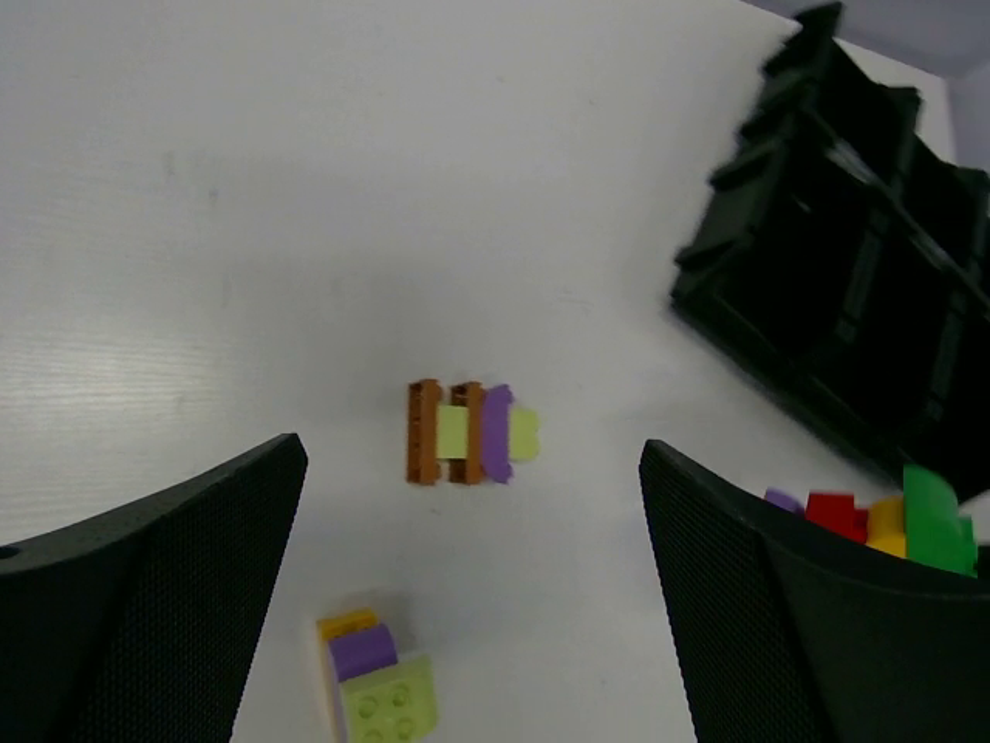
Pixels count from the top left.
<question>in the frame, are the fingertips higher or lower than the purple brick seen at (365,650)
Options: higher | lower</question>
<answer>higher</answer>
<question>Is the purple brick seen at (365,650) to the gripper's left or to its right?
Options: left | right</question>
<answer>left</answer>
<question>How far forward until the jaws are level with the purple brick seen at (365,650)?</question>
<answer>0.6 cm</answer>
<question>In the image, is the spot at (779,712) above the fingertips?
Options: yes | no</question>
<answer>no</answer>
